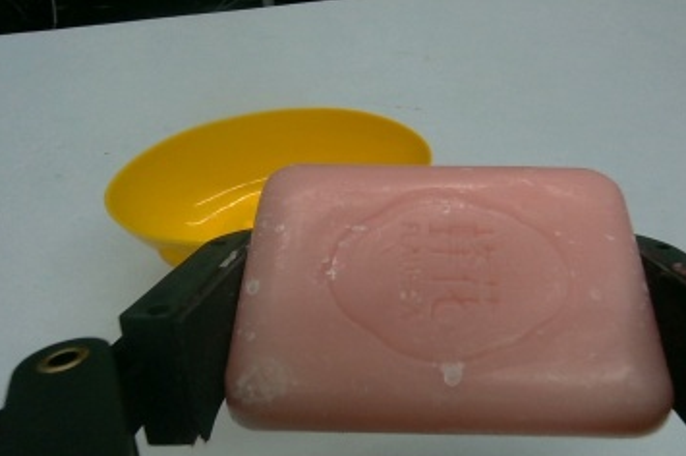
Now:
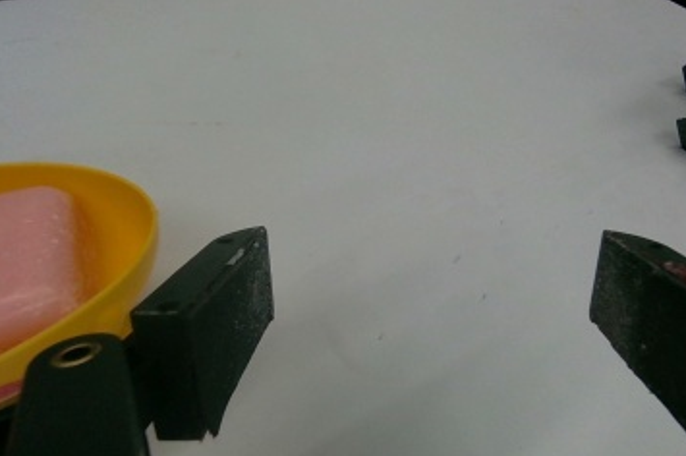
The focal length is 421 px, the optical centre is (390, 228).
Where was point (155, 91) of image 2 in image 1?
[364, 80]
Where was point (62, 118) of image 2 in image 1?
[300, 94]
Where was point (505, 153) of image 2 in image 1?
[660, 155]
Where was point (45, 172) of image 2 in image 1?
[347, 117]
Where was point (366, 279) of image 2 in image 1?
hidden
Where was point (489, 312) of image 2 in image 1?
hidden
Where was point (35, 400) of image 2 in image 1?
on the gripper
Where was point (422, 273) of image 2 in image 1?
hidden
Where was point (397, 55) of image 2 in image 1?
[556, 67]
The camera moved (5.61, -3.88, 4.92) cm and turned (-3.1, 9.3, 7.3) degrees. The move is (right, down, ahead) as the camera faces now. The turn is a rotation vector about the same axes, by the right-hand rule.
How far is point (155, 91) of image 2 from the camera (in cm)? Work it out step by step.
Same point in image 1: (364, 80)
Lens distortion: small
Corrected for the turn = (364, 80) rotated by (3.1, -9.3, -7.3) degrees = (272, 59)
Disparity in x = 272 - 155 = 117 px
Pixels from centre = 272 - 390 = -118 px
Depth = (focal length × move right - pixels from centre × move ahead) / disparity = (421 × 5.61 - (-118) × 4.92) / 117 = (2361.81 - (-580.56)) / 117 = 2942.37 / 117 = 25.1 cm
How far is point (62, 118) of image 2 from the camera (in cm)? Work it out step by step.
Same point in image 1: (300, 94)
Lens distortion: small
Corrected for the turn = (300, 94) rotated by (3.1, -9.3, -7.3) degrees = (203, 79)
Disparity in x = 203 - 62 = 141 px
Pixels from centre = 203 - 390 = -187 px
Depth = (focal length × move right - pixels from centre × move ahead) / disparity = (421 × 5.61 - (-187) × 4.92) / 141 = (2361.81 - (-920.04)) / 141 = 3281.85 / 141 = 23.3 cm
